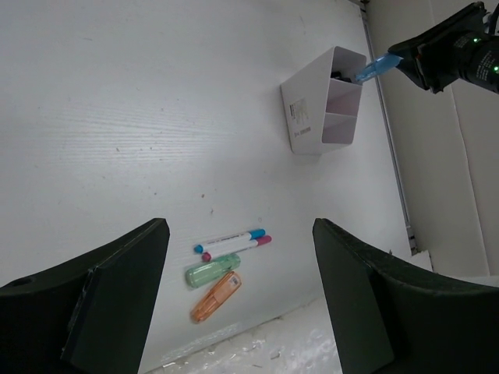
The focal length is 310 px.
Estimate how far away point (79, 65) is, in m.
0.375
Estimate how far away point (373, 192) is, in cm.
71.3
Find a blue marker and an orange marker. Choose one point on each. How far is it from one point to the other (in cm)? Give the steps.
Blue marker: pixel (259, 233), depth ≈ 48.5 cm
Orange marker: pixel (229, 284), depth ≈ 43.3 cm
Difference across the image ≈ 7.8 cm
Depth difference = 48.5 - 43.3 = 5.2 cm
Distance = √(difference across the image² + depth difference²) = √(7.8² + 5.2²) = 9.4 cm
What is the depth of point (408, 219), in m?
0.807
